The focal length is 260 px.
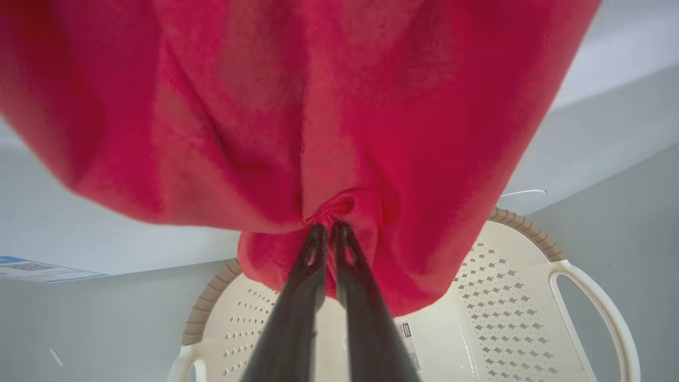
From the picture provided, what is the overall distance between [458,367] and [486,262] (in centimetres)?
12.1

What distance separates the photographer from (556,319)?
0.176 metres

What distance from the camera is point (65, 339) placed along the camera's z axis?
26.0 cm

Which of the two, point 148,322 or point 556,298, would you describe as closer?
point 556,298

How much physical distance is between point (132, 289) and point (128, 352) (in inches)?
2.52

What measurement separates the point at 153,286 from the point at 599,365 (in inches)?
22.34

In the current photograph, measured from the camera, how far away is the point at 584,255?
0.364 metres

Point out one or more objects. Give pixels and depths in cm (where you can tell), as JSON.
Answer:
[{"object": "basket", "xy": [504, 297], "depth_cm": 21.5}, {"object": "clothes", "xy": [329, 159]}]

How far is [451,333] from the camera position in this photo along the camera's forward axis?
26.2cm

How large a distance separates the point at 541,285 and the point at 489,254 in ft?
0.132

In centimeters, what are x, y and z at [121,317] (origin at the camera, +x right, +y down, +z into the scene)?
(-24.0, 14.7, 27.7)

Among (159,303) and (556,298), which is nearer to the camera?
(556,298)

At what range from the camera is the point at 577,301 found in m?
0.343

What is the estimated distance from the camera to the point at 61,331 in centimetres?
26.2

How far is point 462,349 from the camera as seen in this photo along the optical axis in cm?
25.2

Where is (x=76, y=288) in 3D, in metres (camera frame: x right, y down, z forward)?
(-0.299, 0.119, 0.281)

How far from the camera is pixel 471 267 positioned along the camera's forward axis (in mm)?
232

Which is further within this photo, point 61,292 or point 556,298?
point 61,292
